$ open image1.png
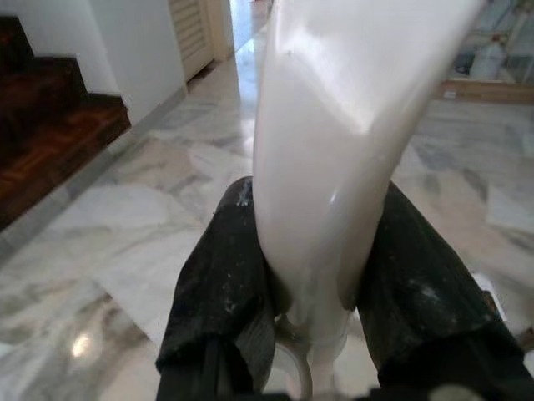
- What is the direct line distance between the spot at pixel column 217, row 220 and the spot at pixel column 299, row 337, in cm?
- Approx. 3.3cm
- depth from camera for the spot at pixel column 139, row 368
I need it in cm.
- Approx. 85.1cm
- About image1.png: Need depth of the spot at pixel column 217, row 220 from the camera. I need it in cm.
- Approx. 6.6cm
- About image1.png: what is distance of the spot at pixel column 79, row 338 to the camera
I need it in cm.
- Approx. 92.2cm
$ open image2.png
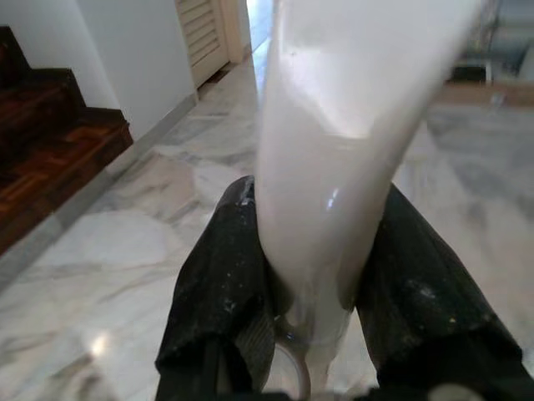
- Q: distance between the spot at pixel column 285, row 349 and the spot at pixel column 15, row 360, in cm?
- Approx. 113.4cm
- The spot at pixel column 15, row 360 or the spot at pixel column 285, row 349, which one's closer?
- The spot at pixel column 285, row 349
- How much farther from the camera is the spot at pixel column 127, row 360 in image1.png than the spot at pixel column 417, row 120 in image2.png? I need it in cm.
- 80.5cm
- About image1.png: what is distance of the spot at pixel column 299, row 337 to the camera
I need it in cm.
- Approx. 7.5cm
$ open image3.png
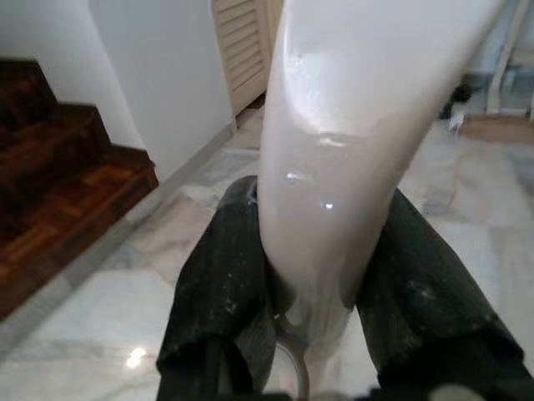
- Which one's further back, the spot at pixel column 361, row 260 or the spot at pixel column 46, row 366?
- The spot at pixel column 46, row 366
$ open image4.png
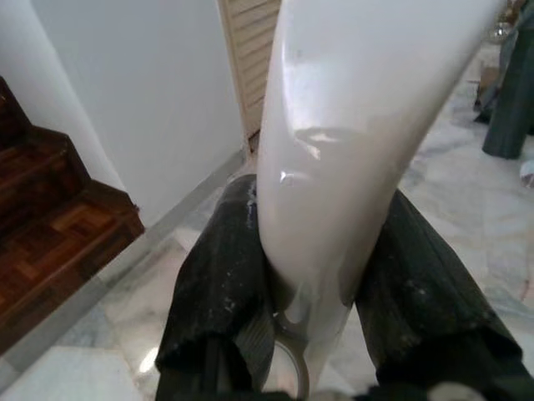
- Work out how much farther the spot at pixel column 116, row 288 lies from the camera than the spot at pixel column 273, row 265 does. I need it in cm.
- Approx. 103.0cm
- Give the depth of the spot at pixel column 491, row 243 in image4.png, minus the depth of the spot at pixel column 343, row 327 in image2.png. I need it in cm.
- 92.6cm
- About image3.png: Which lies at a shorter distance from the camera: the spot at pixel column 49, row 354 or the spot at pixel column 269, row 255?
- The spot at pixel column 269, row 255
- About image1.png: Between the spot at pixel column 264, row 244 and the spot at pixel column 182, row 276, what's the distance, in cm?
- Approx. 1.6cm
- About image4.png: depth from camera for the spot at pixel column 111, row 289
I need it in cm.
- Approx. 108.7cm
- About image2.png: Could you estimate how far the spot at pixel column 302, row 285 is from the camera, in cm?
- Approx. 6.2cm
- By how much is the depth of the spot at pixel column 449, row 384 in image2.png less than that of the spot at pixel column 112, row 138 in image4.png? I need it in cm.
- 92.4cm
